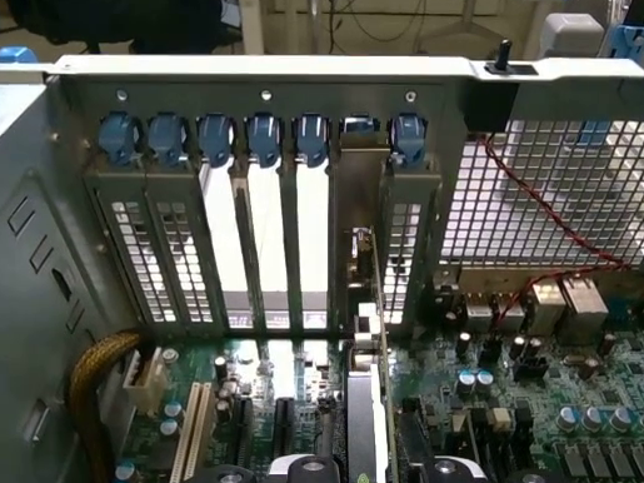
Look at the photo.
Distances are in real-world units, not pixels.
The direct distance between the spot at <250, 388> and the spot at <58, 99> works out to 15.9 cm.
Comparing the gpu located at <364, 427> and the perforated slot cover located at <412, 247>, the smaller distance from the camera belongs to the gpu.
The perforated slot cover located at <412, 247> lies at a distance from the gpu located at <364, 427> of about 9.8 cm.
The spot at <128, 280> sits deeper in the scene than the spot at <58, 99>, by 5.9 cm.
